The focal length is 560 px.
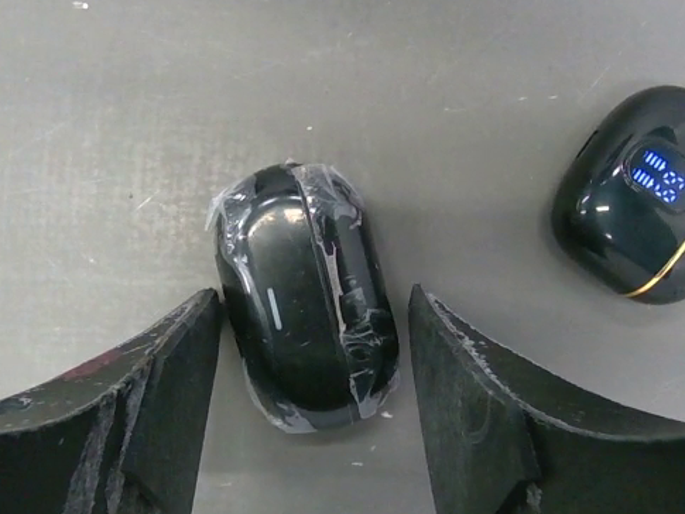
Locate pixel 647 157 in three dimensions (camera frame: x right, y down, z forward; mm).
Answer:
(75, -24, 135)

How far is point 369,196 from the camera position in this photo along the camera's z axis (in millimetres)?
154

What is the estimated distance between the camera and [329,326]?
0.129 m

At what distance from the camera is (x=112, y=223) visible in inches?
5.95

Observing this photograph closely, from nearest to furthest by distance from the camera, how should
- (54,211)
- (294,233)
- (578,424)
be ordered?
1. (578,424)
2. (294,233)
3. (54,211)

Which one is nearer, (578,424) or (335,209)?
(578,424)

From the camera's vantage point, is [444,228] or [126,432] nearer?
[126,432]

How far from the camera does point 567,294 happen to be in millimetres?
157

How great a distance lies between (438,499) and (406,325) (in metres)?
0.048

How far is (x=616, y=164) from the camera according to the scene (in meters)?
0.136

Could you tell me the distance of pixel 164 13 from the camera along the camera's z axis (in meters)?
0.151

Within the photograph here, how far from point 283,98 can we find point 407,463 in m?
0.107

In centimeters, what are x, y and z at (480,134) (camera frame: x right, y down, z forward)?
(3.9, -3.4, 15.5)

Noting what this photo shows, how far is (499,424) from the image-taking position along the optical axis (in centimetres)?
8.0

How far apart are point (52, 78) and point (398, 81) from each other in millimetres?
97

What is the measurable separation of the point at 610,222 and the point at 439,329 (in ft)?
0.177

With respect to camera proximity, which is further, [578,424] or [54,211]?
[54,211]

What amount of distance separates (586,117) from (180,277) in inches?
4.84

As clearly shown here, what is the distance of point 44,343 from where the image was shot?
15.1 centimetres

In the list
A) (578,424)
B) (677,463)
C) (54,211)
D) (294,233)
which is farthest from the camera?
(54,211)

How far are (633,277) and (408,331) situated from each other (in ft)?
0.192

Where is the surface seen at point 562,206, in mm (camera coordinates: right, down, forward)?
(57, -13, 143)

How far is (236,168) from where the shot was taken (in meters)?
0.152
